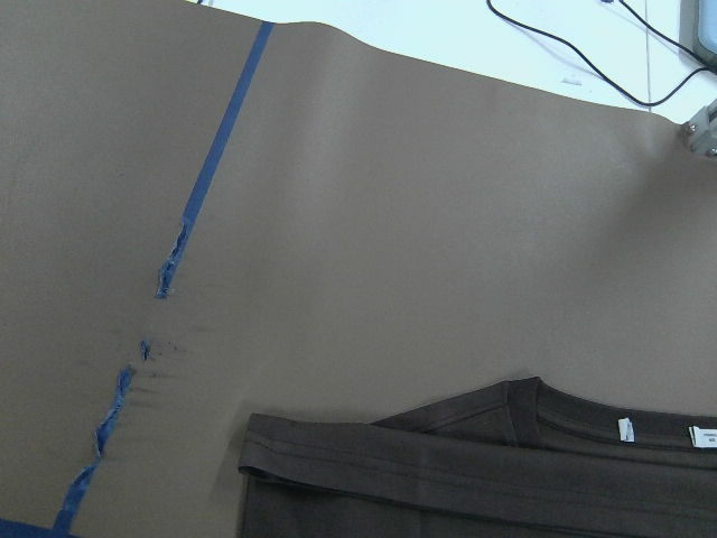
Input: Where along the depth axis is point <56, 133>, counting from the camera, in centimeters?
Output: 38
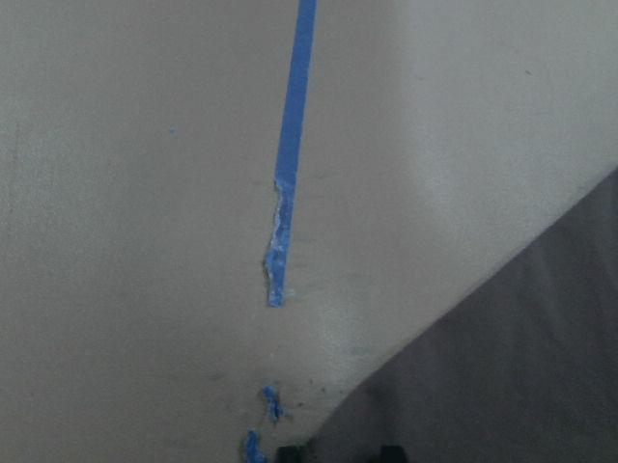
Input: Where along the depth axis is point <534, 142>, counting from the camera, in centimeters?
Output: 22
